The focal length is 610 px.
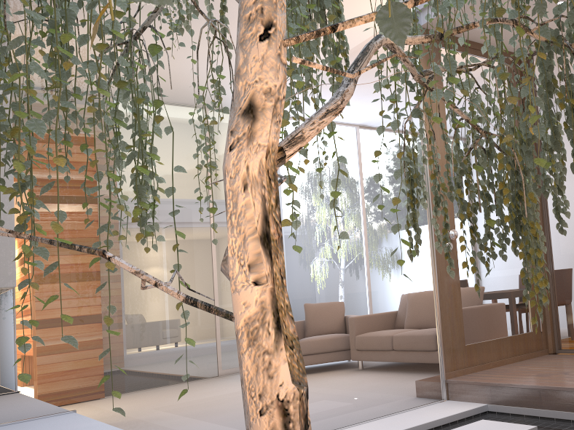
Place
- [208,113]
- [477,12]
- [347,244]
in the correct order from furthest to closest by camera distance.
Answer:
1. [477,12]
2. [347,244]
3. [208,113]

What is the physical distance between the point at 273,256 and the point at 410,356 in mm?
3110

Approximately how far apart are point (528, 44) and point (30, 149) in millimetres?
1162

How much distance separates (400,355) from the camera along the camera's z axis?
3.83 meters

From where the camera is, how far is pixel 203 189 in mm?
3458

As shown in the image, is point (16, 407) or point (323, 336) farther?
point (323, 336)

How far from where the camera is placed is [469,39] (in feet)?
14.7

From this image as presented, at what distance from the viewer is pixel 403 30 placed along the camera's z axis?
19.6 inches

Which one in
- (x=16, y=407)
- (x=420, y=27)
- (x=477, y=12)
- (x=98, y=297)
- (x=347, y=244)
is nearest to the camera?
(x=420, y=27)

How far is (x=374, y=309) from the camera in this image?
3798 mm

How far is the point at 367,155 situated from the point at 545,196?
2.28m

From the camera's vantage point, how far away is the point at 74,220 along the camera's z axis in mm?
3183

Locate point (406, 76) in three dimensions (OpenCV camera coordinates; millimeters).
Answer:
(304, -372, 1638)

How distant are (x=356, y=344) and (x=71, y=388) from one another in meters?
1.45

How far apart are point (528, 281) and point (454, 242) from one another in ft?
8.05

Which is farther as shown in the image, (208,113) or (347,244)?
(347,244)

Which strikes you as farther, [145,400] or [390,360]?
[390,360]

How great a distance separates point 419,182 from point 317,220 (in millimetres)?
1775

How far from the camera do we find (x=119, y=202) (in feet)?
6.64

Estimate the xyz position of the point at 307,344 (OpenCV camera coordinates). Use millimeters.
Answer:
(128, 732, 3573)

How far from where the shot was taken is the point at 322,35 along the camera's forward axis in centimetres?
103

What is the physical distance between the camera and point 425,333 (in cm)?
394

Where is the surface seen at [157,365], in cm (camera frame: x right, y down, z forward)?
(-57, 72, 323)
